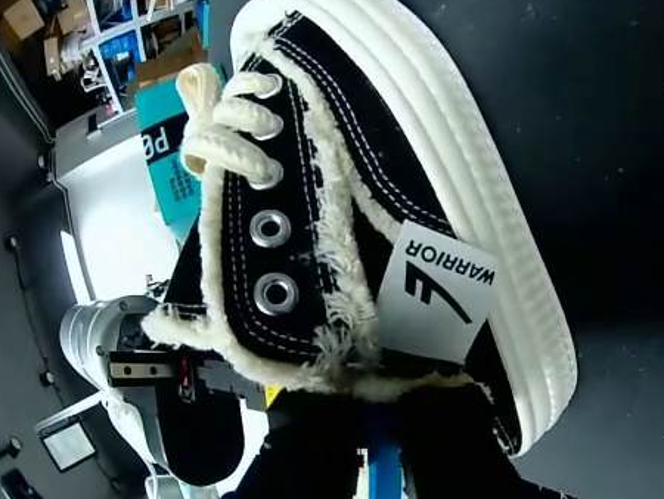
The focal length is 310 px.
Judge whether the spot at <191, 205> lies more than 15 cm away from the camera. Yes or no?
Yes.
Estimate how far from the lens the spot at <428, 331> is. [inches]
Approx. 3.2 in.
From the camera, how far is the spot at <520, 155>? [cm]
Approx. 8.4 cm.
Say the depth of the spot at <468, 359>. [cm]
Approx. 8.5 cm.
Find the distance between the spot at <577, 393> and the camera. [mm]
Approx. 92 mm.
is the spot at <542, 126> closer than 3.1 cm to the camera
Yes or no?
No.
